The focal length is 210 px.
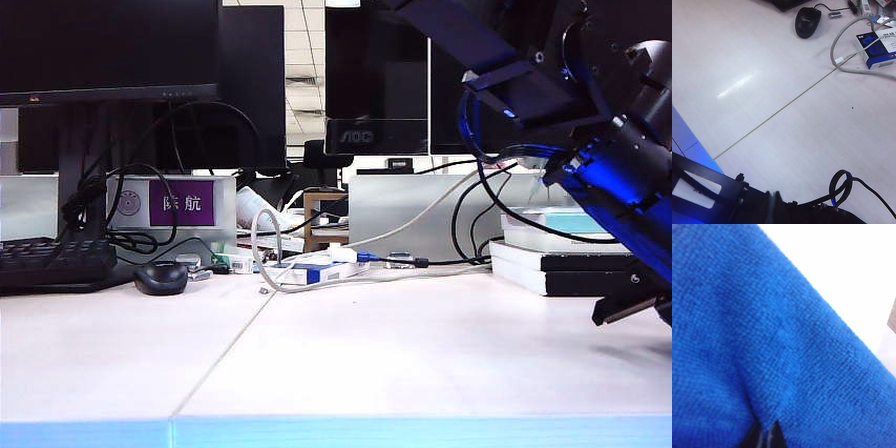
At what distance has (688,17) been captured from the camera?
59.0 cm

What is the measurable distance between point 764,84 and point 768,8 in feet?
0.862

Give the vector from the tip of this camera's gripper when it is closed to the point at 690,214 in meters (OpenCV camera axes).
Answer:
(-0.057, 0.032, 0.049)

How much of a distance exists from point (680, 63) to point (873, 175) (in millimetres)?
492

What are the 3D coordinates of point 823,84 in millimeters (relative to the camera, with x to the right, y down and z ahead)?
(92, -64, 493)

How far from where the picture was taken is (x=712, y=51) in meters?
0.536

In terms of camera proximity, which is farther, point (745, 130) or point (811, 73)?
point (811, 73)

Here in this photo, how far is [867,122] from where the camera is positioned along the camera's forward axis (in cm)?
44.9

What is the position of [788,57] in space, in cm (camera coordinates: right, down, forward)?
(1.2, -13.6, 53.0)

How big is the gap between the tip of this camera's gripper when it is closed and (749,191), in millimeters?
77

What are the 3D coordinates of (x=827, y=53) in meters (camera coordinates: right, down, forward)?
(0.112, -0.148, 0.537)

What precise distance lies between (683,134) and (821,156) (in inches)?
39.92

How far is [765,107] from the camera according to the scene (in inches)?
18.25

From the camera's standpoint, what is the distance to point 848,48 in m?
0.546

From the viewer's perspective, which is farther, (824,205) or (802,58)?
(802,58)

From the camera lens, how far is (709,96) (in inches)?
18.70

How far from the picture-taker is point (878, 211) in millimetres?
371

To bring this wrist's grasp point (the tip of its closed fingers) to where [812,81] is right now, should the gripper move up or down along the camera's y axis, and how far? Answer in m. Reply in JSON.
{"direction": "up", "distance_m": 0.109}

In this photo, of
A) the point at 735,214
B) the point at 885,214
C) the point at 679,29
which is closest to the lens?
the point at 735,214

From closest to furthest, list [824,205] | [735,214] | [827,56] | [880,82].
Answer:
[735,214], [824,205], [880,82], [827,56]

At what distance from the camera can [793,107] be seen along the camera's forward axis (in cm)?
46.4

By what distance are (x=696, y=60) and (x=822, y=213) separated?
469mm

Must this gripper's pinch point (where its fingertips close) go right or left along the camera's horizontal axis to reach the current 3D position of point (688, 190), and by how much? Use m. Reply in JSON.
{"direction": "left", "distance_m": 0.060}

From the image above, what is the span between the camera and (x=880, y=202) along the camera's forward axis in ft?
1.238

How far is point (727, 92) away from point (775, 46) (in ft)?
0.580

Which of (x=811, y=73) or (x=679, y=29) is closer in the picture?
(x=811, y=73)

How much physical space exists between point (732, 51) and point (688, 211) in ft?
1.485
